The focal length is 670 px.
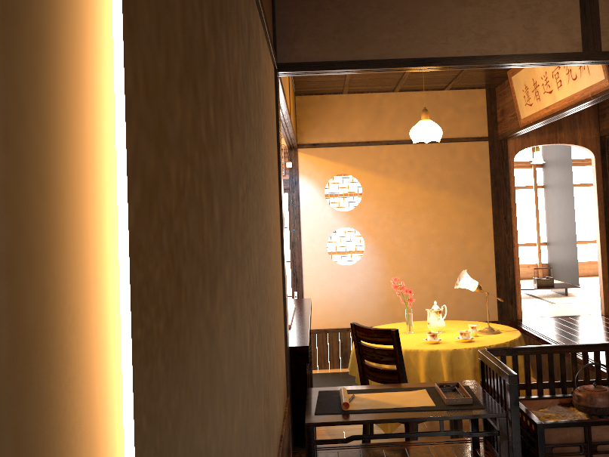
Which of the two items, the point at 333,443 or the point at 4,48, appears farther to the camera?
the point at 333,443

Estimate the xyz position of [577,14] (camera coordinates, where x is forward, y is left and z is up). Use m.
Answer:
(3.51, -1.48, 1.16)

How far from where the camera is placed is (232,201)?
1500 mm

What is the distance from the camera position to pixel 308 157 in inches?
292

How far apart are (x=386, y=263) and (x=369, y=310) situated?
21.6 inches

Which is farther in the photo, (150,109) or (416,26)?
(416,26)

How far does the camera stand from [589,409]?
3008mm

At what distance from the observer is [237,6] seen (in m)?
1.74

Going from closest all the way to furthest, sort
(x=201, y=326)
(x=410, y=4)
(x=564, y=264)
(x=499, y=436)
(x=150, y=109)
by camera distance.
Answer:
(x=150, y=109) → (x=201, y=326) → (x=499, y=436) → (x=410, y=4) → (x=564, y=264)

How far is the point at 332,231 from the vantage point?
7.43 metres

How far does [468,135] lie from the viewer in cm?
739

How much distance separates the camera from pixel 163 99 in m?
0.83

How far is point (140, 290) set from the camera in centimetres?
70

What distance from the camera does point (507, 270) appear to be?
740 cm

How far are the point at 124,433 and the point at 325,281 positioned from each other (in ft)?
13.1

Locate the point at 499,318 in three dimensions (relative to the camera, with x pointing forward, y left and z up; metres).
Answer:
(7.41, -2.16, -0.99)

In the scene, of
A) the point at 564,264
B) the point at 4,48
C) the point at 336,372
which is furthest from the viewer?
the point at 564,264

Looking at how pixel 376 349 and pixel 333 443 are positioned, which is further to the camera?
pixel 376 349

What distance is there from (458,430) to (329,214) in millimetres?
4617

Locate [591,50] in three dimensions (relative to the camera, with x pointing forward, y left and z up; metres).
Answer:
(3.50, -1.55, 0.96)

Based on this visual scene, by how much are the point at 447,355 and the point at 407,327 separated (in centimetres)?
76

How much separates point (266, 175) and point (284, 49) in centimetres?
123

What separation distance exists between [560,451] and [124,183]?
8.21 ft
